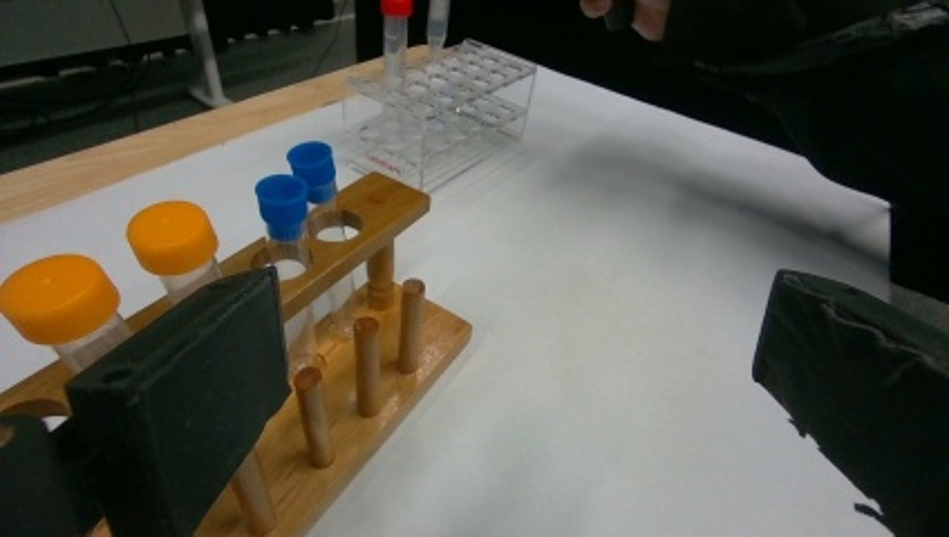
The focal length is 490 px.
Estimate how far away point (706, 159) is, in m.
0.488
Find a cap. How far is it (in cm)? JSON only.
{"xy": [57, 294], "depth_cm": 11.2}
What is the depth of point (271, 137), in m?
0.421
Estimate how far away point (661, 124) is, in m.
0.541
